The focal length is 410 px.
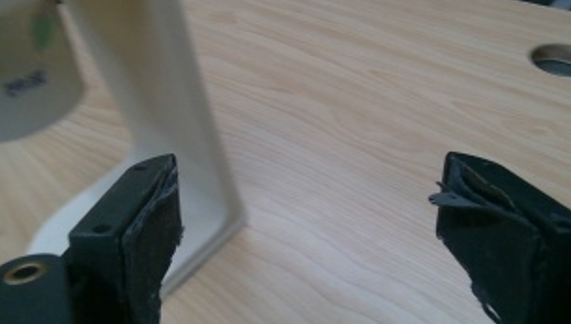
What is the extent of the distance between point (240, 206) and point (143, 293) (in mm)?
175

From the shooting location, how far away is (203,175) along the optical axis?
0.752ft

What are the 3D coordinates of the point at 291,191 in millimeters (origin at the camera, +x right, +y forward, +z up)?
(4, 271, -20)

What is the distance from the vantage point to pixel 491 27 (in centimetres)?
37.6

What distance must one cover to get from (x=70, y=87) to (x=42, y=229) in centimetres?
13.9

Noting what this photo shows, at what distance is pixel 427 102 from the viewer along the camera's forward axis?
1.037 feet

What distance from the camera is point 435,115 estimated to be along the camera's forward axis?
0.31 metres

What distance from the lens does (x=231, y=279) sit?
233 millimetres

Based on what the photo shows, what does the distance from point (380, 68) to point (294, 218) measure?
167 millimetres

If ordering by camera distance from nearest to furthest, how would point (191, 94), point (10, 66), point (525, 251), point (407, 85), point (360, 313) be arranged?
point (525, 251) → point (10, 66) → point (191, 94) → point (360, 313) → point (407, 85)

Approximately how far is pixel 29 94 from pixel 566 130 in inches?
12.56

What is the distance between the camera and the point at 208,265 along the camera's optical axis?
24.1 centimetres

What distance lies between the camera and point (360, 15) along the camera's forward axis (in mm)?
413

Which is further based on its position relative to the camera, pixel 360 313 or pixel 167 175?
pixel 360 313

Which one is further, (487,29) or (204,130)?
(487,29)

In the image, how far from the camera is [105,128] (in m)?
0.34

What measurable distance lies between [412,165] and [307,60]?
5.87 inches

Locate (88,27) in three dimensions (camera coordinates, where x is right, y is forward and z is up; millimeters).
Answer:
(-102, 206, 70)

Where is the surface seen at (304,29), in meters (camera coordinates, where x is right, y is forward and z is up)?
(0.019, 0.408, 0.135)

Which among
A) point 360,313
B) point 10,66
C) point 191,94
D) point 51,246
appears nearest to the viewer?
point 10,66

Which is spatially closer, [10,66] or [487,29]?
[10,66]

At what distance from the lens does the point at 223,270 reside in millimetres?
237

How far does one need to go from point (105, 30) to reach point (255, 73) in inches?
7.16
